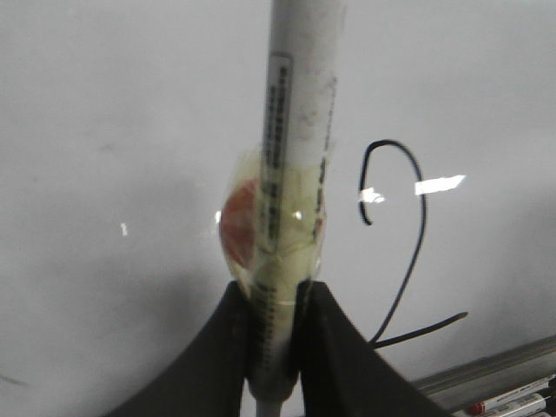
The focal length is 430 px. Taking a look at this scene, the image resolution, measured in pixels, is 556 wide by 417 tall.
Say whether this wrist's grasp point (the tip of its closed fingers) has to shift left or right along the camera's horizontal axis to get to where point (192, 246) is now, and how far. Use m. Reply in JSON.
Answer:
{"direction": "left", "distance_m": 0.033}

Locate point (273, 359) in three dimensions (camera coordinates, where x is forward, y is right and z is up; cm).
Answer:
(10.6, -0.1, -4.1)

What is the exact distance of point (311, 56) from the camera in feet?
0.261

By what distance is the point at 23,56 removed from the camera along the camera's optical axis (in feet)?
0.463

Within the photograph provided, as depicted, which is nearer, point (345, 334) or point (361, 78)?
point (345, 334)

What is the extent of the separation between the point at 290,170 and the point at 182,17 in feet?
0.336

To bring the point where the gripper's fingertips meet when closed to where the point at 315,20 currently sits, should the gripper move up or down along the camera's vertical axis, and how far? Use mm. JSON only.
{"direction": "up", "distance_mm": 64}

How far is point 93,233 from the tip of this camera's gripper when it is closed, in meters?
0.075

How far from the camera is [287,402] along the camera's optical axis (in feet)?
0.606

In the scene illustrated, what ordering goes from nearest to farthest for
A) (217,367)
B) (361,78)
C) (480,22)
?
(217,367), (361,78), (480,22)

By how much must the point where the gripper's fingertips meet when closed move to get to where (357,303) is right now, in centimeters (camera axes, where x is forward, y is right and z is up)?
(7.9, 3.6, -1.8)

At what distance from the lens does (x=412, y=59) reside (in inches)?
7.99

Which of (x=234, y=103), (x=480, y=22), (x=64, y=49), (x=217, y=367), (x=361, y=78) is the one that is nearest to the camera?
(x=217, y=367)

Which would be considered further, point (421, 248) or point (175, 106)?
point (421, 248)

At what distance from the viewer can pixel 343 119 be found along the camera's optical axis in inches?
7.46

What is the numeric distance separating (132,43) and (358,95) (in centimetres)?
9.6

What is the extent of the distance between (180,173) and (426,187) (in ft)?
0.392

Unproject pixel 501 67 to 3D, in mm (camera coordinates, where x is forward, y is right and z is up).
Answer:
(225, 116, 64)

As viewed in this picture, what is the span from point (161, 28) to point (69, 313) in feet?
0.348

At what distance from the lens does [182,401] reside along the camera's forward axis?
0.207ft

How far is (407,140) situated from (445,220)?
46mm

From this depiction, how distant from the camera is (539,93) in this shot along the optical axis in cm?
23.6

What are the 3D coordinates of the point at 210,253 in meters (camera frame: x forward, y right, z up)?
(0.167, -0.027, -0.024)

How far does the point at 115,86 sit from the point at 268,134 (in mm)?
89

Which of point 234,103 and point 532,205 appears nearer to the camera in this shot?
point 234,103

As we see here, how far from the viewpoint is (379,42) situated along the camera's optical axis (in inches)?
7.69

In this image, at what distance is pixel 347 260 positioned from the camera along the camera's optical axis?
0.632 feet
